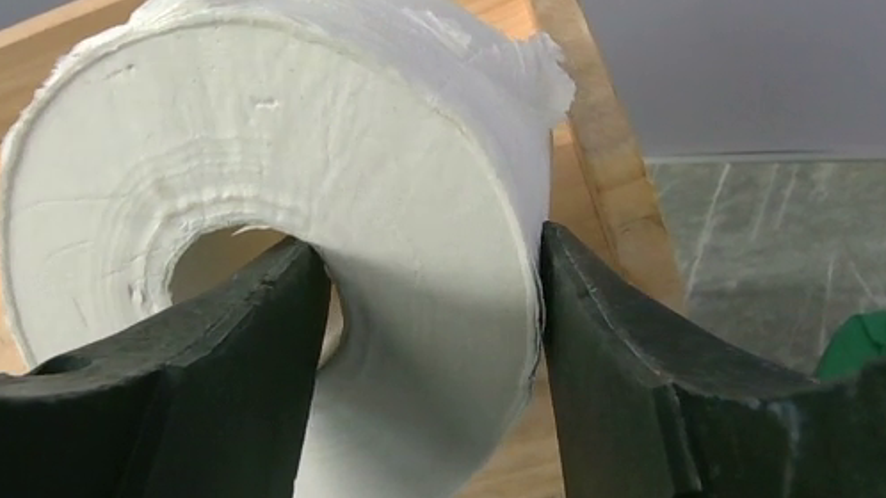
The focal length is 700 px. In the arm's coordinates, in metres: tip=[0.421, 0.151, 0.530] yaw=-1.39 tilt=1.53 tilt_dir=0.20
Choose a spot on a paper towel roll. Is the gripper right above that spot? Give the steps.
Paper towel roll: pixel (346, 112)
Going straight down, the gripper lands at: (431, 239)
Error right in the image ≈ -0.001 m
Error up in the image ≈ 0.001 m
Image right, in the arm's axes = (cos(yaw), sin(yaw)) = (cos(-1.39), sin(-1.39)) = (0.180, -0.984)
Image up, in the arm's axes = (-sin(yaw), cos(yaw)) = (0.984, 0.180)
Move = error right · image right + error up · image up = -0.001 · (0.180, -0.984) + 0.001 · (0.984, 0.180) = (0.001, 0.001) m
Target = tip + move = (0.421, 0.151) + (0.001, 0.001) = (0.422, 0.152) m
Distance to move = √(0.001² + 0.001²) = 0.001 m
Lined up (within 0.02 m)? 0.001 < 0.02, so yes
